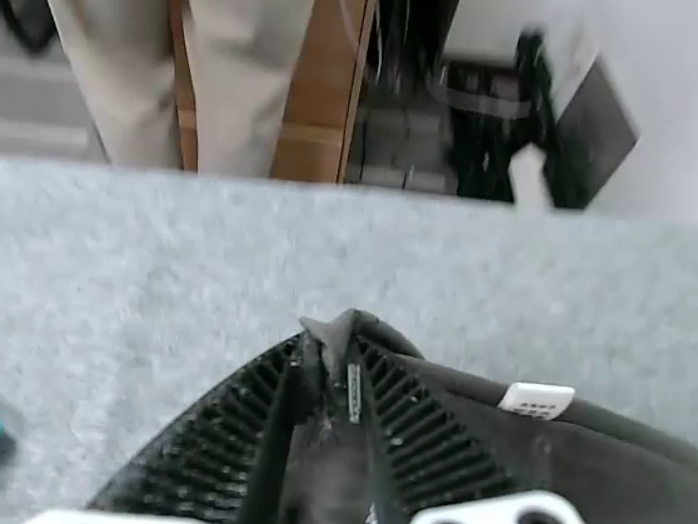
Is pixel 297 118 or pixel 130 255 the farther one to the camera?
pixel 297 118

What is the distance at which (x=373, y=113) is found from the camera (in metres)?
1.456

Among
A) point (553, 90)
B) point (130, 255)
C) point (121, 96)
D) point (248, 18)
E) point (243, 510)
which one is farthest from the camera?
point (553, 90)

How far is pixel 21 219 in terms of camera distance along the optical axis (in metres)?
0.499

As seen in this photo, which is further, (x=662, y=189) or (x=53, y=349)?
(x=662, y=189)

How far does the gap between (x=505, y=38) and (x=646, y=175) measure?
0.502m

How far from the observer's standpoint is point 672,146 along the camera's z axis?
0.900 metres

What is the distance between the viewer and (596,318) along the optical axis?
0.483 metres

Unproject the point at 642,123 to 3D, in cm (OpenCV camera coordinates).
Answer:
(49.5, -23.4, 95.8)

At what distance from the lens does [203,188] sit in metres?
0.538

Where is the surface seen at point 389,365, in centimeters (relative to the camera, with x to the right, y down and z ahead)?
(0.9, 2.2, 12.1)

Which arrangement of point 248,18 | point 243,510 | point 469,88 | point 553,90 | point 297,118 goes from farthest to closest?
1. point 469,88
2. point 553,90
3. point 297,118
4. point 248,18
5. point 243,510

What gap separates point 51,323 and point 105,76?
18.61 inches

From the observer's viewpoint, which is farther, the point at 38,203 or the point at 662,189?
the point at 662,189

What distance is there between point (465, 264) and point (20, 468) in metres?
0.370

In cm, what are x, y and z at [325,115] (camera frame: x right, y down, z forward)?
(-4.1, -26.2, 101.5)

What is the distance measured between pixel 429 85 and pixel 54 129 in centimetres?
91.1

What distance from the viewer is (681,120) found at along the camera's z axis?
88.0 cm

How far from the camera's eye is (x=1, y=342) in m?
0.432

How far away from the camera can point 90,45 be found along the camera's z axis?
0.747m

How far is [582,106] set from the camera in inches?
43.70

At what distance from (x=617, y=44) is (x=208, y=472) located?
1.123m

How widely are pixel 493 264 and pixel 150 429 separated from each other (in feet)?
1.017
